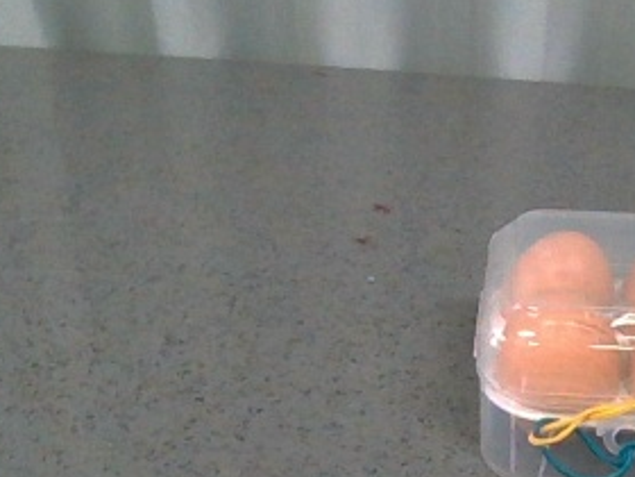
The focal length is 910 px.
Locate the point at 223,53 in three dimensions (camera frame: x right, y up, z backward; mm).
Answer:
(-75, 153, -816)

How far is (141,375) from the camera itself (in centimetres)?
37.4

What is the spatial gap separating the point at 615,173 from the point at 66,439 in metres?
0.379

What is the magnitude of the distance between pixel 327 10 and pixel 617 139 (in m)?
0.274

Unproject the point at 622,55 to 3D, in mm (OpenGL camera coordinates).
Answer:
(249, 150, -736)

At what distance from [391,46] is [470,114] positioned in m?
0.130

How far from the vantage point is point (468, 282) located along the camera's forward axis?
43.3 centimetres

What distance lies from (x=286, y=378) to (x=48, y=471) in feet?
0.311

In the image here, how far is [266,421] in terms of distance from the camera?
1.117ft

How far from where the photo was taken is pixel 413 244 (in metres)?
0.476

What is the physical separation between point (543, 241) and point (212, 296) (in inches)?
6.50

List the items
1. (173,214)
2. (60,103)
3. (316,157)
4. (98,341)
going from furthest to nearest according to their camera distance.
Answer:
(60,103), (316,157), (173,214), (98,341)

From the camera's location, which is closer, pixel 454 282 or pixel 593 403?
pixel 593 403

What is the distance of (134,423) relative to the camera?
1.128ft

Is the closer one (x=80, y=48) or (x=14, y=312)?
(x=14, y=312)

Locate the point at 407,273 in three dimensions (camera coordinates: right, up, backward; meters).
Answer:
(0.044, -0.017, -0.444)

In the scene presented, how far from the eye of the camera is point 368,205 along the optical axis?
52.2 centimetres

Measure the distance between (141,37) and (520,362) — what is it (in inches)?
24.23

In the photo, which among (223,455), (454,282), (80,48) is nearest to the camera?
(223,455)

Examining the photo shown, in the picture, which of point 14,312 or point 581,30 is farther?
point 581,30

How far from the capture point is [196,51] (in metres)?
0.820

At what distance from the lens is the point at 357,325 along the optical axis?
1.319ft

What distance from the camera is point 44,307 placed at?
16.92 inches
